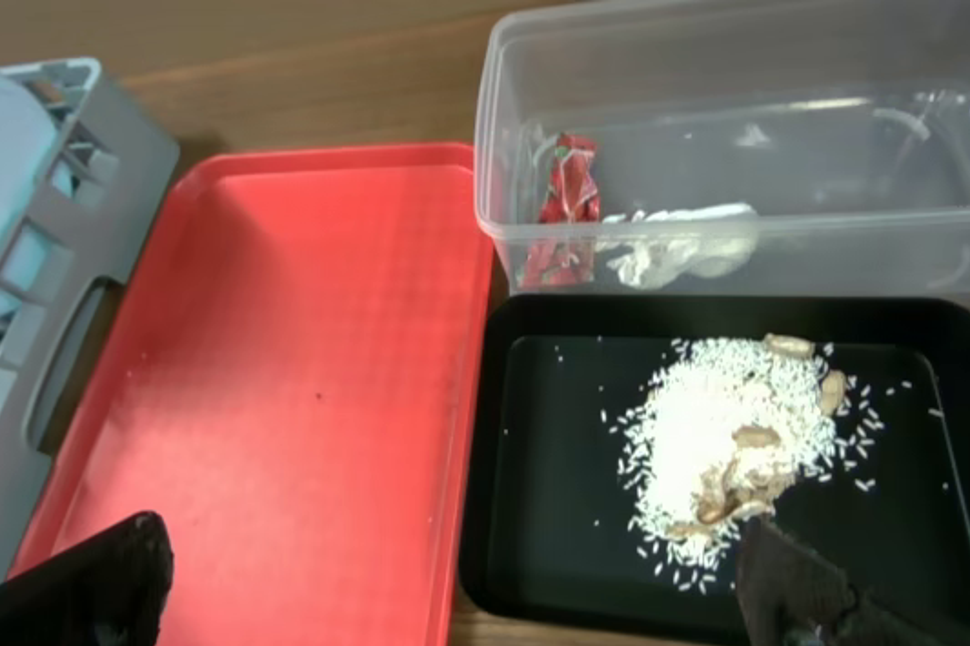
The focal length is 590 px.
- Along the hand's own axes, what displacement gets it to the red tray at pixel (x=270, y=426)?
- Left by 5.1 in, down by 6.4 in and forward by 10.7 in.
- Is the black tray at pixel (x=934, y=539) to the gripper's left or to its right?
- Right.
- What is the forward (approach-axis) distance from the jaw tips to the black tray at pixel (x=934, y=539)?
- Approx. 6.2 in.
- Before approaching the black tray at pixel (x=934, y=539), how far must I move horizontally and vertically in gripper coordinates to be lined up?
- Right by 9.7 in and down by 6.0 in.
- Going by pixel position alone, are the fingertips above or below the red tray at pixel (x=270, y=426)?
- Below.
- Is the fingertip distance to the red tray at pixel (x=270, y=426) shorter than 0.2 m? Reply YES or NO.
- NO.
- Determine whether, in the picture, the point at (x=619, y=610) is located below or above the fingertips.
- Below.
